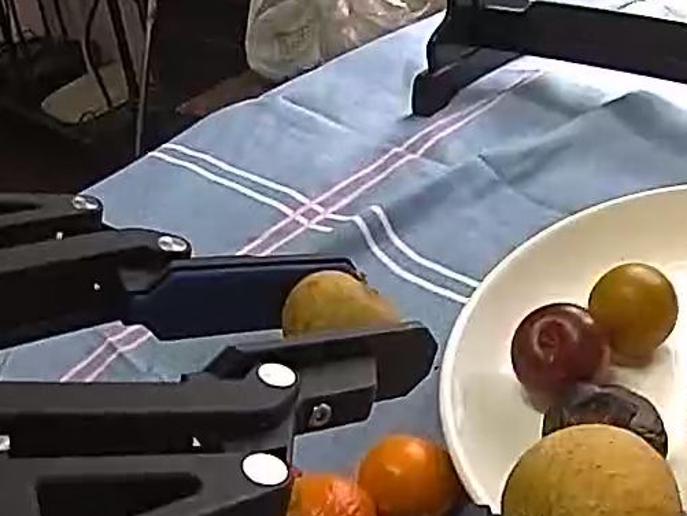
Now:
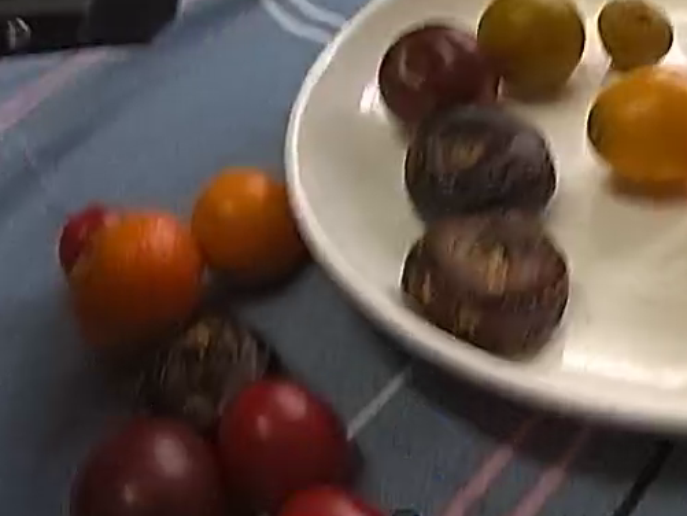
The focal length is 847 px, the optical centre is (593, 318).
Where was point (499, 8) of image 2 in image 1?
[608, 283]
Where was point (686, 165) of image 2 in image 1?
out of view
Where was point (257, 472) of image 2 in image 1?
out of view
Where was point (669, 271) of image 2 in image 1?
out of view
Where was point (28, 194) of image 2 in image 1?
hidden
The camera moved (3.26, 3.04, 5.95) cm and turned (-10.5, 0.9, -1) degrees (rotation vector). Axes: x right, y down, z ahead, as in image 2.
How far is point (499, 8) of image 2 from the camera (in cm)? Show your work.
Match in image 1: (608, 283)
Lens distortion: too large to triangulate
Depth ~ 27.5 cm
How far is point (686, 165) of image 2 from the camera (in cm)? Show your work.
Match in image 1: out of view, so can't triangulate
Depth ~ 23.8 cm
